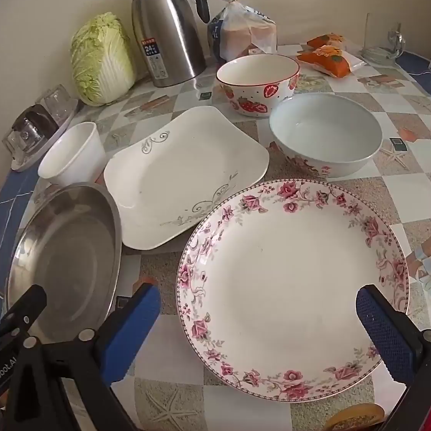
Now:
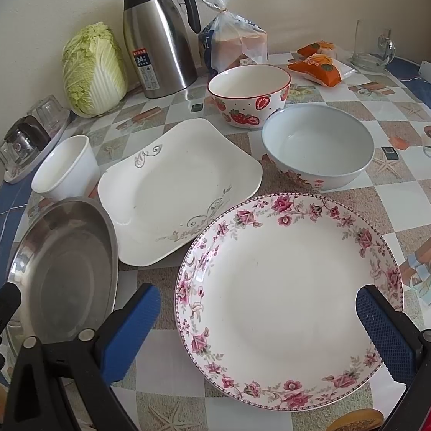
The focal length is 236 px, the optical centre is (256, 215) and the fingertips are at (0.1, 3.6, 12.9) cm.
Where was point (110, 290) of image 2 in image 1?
[112, 275]
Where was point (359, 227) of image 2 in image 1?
[365, 215]
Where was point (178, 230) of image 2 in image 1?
[182, 215]
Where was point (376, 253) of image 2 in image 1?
[383, 242]
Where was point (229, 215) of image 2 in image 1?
[234, 200]
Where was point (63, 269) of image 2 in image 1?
[66, 255]
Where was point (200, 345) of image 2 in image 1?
[200, 330]
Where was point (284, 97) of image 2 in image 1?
[292, 86]
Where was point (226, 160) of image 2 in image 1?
[233, 146]
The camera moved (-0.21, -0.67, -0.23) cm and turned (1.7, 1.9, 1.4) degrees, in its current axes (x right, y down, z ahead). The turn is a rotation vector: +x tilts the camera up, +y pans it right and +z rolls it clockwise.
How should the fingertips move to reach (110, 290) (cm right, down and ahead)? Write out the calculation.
Match in image 1: (112, 275)
Lens distortion: too large to triangulate
Depth by eye ≈ 17.0 cm
Right of the camera ≈ -12.7 cm
Down from the camera ≈ 6.5 cm
From the fingertips = (right, down, depth) − fingertips = (-12.7, 6.5, 17.0) − (0.1, 3.6, 12.9) = (-12.8, 2.9, 4.1) cm
Between the fingers? no
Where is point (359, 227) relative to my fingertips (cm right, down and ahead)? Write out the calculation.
Match in image 1: (365, 215)
Lens distortion: small
Without the rotation = (365, 215) rotated by (-1.7, -1.9, -1.4) degrees = (356, 219)
Parallax in y = 219 − 227 = -8 px, too small to triangulate
Depth by eye ≈ 19.2 cm
Right of the camera ≈ 9.0 cm
Down from the camera ≈ 1.0 cm
From the fingertips = (right, down, depth) − fingertips = (9.0, 1.0, 19.2) − (0.1, 3.6, 12.9) = (8.9, -2.6, 6.3) cm
Between the fingers? no
